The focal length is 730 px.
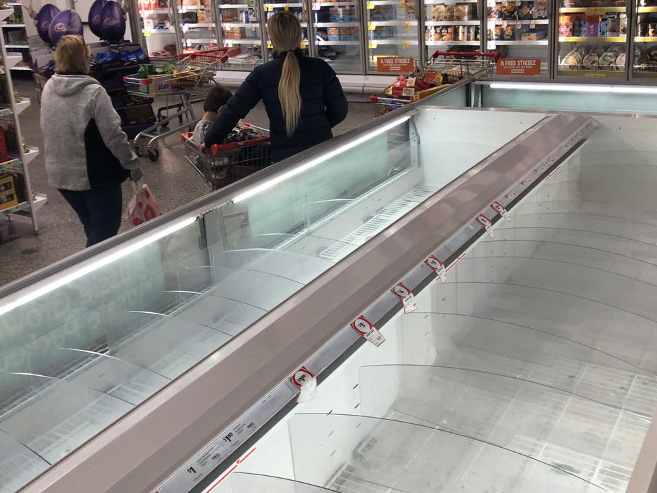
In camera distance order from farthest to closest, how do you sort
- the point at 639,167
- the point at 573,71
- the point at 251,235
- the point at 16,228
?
the point at 573,71
the point at 16,228
the point at 639,167
the point at 251,235

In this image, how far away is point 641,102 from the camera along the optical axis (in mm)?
3439

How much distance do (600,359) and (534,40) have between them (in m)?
6.81

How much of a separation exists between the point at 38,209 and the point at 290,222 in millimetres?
3545

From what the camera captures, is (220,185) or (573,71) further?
(573,71)

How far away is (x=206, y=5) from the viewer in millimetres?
10302

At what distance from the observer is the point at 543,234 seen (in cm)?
220

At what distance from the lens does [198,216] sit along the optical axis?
6.74 feet

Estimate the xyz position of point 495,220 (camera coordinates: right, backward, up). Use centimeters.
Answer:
(47, -202, 7)

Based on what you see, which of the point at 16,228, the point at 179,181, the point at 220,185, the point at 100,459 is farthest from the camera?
the point at 179,181

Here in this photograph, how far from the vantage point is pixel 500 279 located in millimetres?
1995

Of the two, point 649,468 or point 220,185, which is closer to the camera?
point 649,468

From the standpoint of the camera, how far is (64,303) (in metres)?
1.65

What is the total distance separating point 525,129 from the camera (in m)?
3.02

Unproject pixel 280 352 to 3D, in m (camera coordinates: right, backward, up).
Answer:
(-0.08, -1.27, -0.18)

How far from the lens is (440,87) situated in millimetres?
4463

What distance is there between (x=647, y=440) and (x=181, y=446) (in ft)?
2.29

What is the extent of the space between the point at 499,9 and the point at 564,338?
696 centimetres

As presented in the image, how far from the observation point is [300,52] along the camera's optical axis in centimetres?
345

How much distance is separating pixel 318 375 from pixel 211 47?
32.2 feet

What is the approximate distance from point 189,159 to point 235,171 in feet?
1.29

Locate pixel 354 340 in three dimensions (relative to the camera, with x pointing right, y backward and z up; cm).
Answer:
(5, -136, -18)
